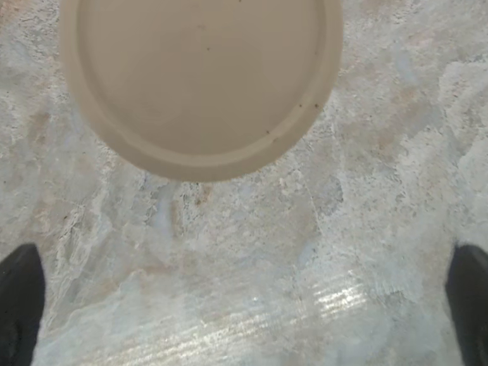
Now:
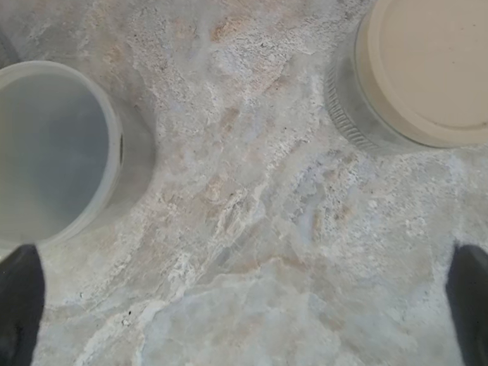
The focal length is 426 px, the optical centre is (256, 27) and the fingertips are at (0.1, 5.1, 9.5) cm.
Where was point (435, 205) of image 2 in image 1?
[310, 151]
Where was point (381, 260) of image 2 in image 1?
[258, 232]
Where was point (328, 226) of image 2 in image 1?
[190, 215]
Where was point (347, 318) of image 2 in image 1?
[232, 307]
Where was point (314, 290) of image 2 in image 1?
[189, 290]
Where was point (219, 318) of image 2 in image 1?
[86, 356]
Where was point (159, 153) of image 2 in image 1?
out of view
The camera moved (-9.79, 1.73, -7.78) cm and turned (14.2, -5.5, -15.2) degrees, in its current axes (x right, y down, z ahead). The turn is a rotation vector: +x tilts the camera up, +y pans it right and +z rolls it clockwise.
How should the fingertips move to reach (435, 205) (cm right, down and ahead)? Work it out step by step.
In image 1: (310, 151)
Lens distortion: small
With the camera's turn undone = (310, 151) rotated by (-14.2, 5.5, 15.2) degrees = (306, 296)
Shift in x = 306 − 435 = -129 px
Pixels from centre = 306 − 256 = 50 px
Depth = (focal length × move right − pixels from centre × move ahead) / shift = (426 × (-9.79) − 50 × (-7.78)) / (-129) = (-4170.54 − (-389)) / (-129) = -3781.54 / (-129) = 29.3 cm
Right of the camera ≈ 12.4 cm
Down from the camera ≈ 11.5 cm
From the fingertips = (right, down, depth) − fingertips = (12.4, 11.5, 29.3) − (0.1, 5.1, 9.5) = (12.3, 6.4, 19.8) cm
Between the fingers? no
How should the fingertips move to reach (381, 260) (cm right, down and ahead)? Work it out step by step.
In image 1: (258, 232)
Lens distortion: small
With the camera's turn undone = (258, 232) rotated by (-14.2, 5.5, 15.2) degrees = (224, 379)
Shift in x = 224 − 381 = -157 px
Pixels from centre = 224 − 256 = -32 px
Depth = (focal length × move right − pixels from centre × move ahead) / shift = (426 × (-9.79) − (-32) × (-7.78)) / (-157) = (-4170.54 − 248.96) / (-157) = -4419.5 / (-157) = 28.1 cm
Right of the camera ≈ 8.3 cm
Down from the camera ≈ 14.4 cm
From the fingertips = (right, down, depth) − fingertips = (8.3, 14.4, 28.1) − (0.1, 5.1, 9.5) = (8.2, 9.3, 18.6) cm
Between the fingers? no
